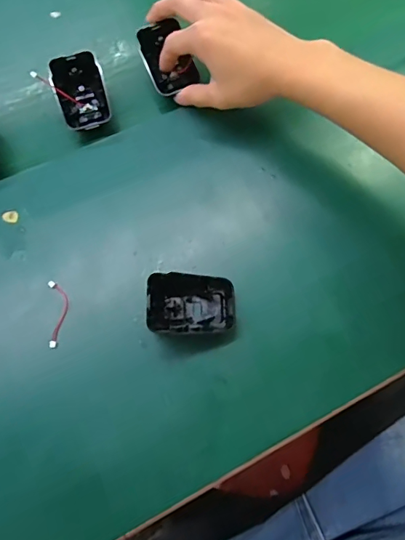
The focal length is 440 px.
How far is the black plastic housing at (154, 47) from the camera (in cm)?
42.5
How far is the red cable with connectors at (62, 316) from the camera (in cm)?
34.9
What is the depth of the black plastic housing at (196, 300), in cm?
33.5
